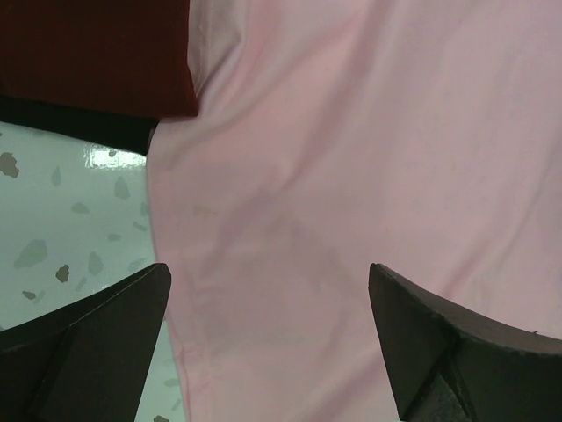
The black tee at (89,121) sits 219 mm from the camera.
Point (239,287) sits 270 mm from the camera.
Point (384,396) sits 309 mm from the camera.
Point (513,321) sits 337 mm from the camera.
Point (334,189) sits 283 mm from the camera.
Point (45,146) sits 232 mm from the camera.
